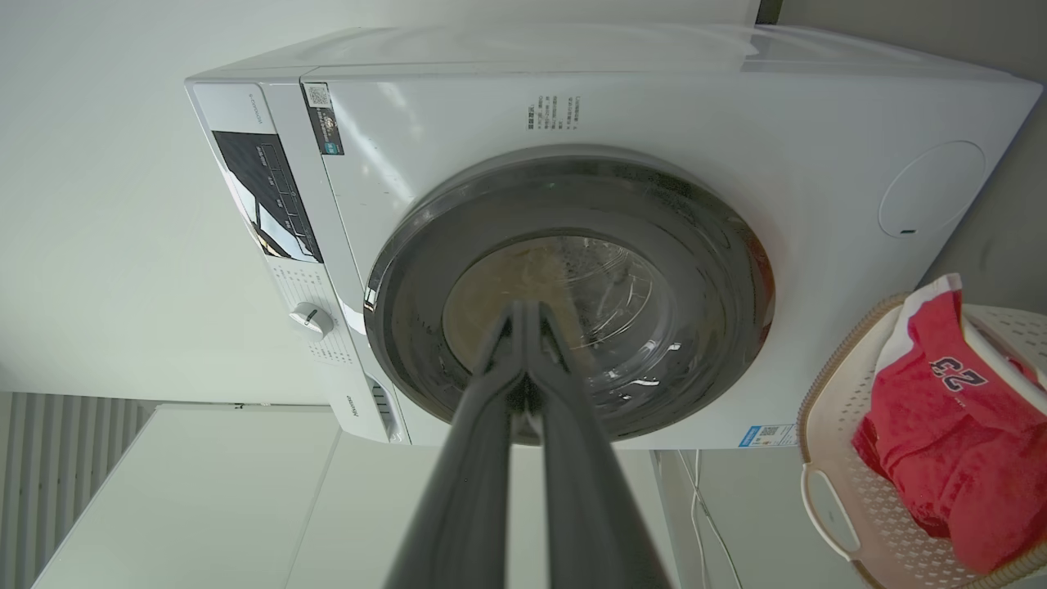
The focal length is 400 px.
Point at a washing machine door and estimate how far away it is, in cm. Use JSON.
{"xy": [728, 254], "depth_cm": 40.4}
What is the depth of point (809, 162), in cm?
39.2
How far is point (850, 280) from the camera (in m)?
0.48
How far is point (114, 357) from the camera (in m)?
1.46
